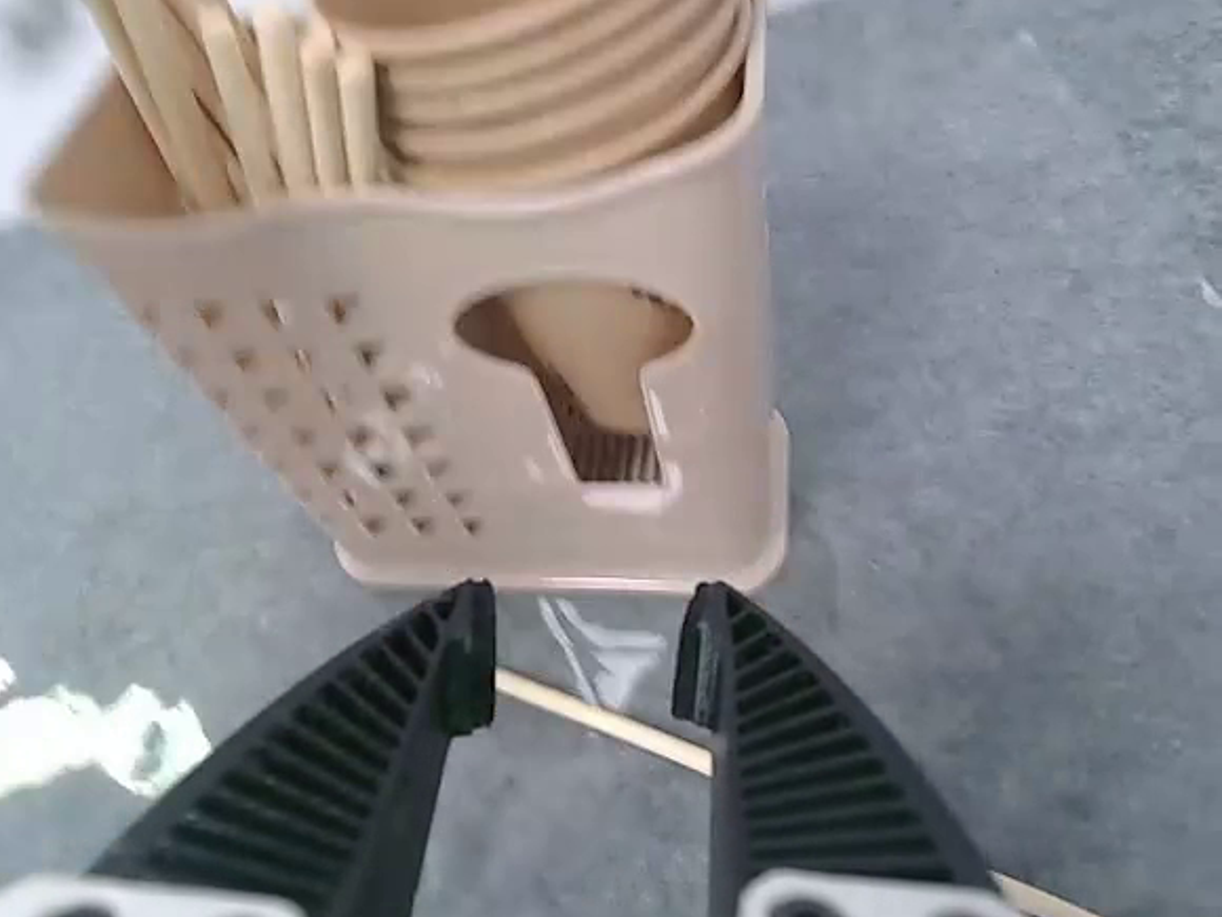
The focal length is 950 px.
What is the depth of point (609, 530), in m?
0.26
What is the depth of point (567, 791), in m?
0.26
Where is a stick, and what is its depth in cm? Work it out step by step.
Position in the image: (274, 24)
Endpoints: (271, 4), (302, 191)
Apparent size = sqrt((302 - 271)^2 + (191 - 4)^2) = 190 px
True size ≈ 3.2 cm
Depth = focal length * true size / apparent size = 950 * 3.2 / 190 = 16.0 cm
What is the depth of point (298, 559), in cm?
32.3
